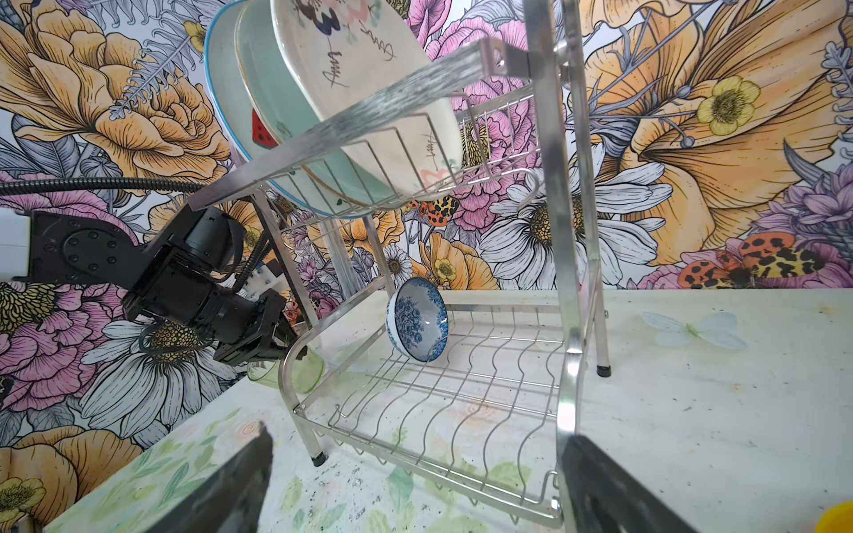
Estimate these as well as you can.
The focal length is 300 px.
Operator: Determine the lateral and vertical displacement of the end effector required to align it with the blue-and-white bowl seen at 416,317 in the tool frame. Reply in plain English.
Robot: It's 1mm to the right and 183mm down.
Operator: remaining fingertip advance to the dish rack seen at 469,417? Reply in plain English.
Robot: The dish rack is 211mm ahead.
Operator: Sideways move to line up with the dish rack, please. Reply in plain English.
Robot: It comes to 70mm to the right.
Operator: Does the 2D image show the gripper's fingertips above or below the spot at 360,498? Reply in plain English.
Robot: In the 2D image, the gripper's fingertips are above the spot at 360,498.
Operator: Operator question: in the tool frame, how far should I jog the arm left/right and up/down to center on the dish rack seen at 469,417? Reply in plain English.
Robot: Move the gripper 70mm to the right and 234mm down.
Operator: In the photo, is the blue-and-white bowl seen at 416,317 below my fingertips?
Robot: No.
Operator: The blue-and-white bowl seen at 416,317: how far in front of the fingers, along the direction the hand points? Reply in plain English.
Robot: 353mm more.
